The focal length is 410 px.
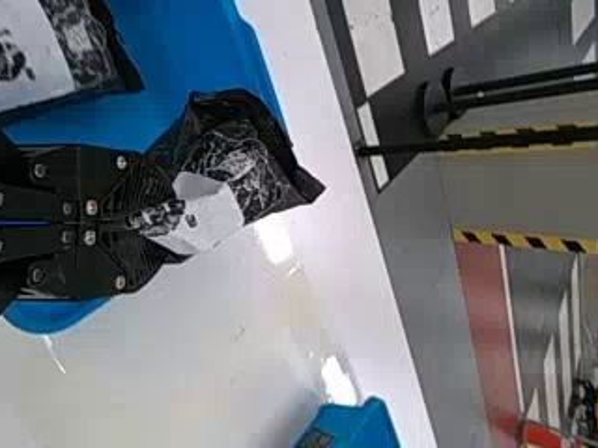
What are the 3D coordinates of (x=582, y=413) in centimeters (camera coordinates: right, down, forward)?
(499.4, 335.5, 709.4)

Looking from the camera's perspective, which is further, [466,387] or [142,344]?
[466,387]

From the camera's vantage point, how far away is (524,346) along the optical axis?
4.23 meters

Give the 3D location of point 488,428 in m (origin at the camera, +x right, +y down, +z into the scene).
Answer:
(1.664, 1.800, 3.531)

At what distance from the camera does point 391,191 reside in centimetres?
208.4

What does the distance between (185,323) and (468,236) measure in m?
2.53

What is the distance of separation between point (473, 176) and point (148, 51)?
7.735 feet

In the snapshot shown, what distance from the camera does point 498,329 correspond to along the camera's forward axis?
354.5 centimetres

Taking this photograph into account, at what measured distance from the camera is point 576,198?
208.9 centimetres

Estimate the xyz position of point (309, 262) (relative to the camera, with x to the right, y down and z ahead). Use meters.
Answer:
(0.012, 0.046, 0.490)

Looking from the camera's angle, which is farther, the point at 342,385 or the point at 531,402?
the point at 531,402

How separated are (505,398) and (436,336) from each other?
6.311ft

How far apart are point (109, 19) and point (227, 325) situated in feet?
0.92

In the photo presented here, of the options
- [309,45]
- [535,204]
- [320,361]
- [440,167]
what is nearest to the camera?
[309,45]

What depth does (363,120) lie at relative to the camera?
6.175ft

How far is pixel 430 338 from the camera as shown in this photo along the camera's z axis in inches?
99.90

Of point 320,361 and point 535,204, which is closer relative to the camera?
point 320,361

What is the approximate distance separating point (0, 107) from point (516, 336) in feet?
15.00

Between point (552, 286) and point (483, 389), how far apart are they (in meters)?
2.44

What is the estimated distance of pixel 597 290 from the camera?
8132mm

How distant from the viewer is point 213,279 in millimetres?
389

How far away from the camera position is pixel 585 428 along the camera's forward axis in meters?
6.92

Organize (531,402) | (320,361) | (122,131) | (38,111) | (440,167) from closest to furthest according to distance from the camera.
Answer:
(38,111) < (122,131) < (320,361) < (440,167) < (531,402)
